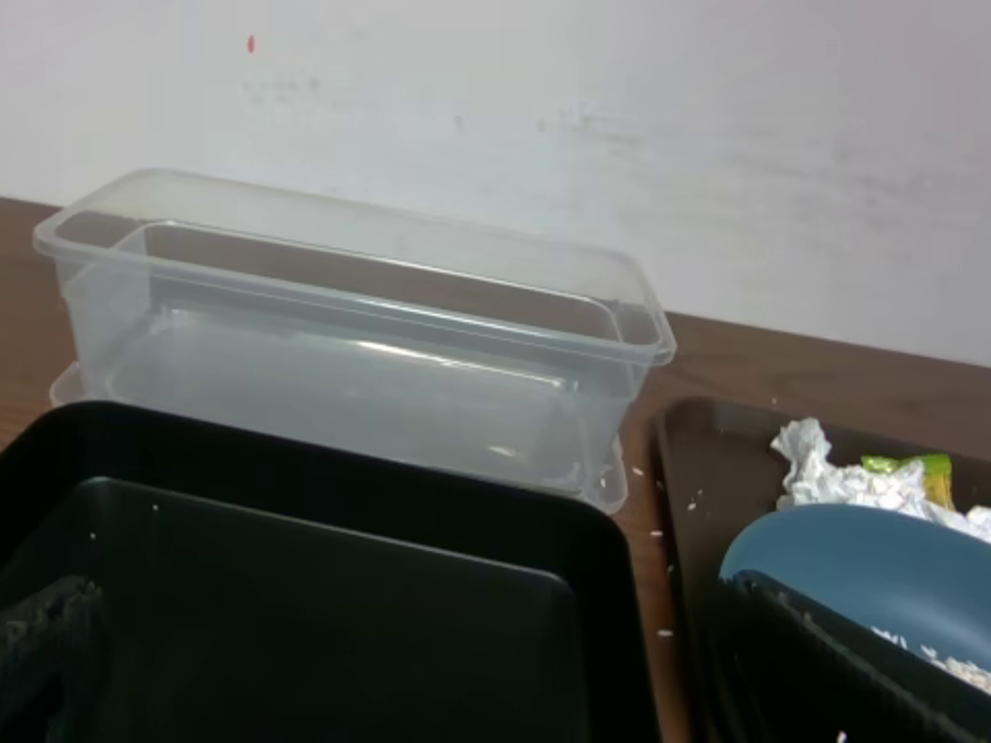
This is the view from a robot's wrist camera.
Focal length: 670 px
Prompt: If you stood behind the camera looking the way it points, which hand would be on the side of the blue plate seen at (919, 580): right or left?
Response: right

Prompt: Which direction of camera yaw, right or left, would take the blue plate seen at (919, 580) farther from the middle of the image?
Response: left

